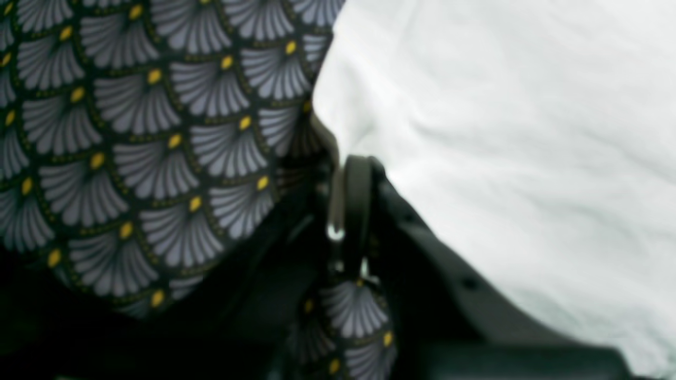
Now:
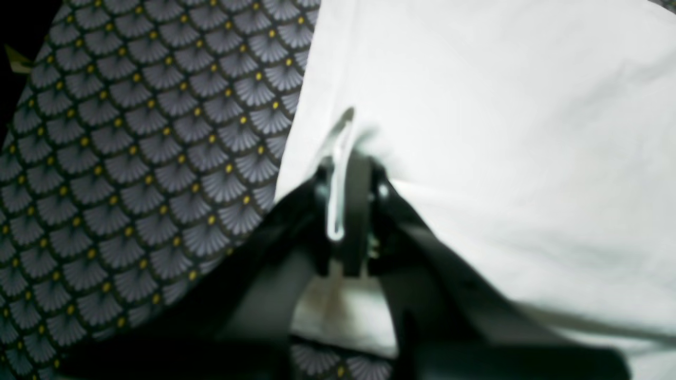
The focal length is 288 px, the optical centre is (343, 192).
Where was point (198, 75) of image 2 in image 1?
out of view
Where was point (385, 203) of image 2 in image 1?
on the gripper
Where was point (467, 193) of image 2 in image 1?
out of view
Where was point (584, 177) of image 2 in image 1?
out of view
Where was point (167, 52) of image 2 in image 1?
out of view
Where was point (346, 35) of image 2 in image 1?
out of view
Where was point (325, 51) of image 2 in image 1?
out of view
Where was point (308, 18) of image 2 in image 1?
out of view
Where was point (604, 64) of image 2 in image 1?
out of view
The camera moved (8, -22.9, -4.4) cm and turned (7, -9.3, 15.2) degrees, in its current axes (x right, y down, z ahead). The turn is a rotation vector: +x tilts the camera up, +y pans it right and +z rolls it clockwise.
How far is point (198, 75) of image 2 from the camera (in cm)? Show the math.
Same point in image 1: out of view, so can't triangulate
Estimated depth ≈ 23.5 cm
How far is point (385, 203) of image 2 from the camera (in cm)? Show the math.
Same point in image 1: it moves with the camera, so can't triangulate
Estimated depth ≈ 9.3 cm
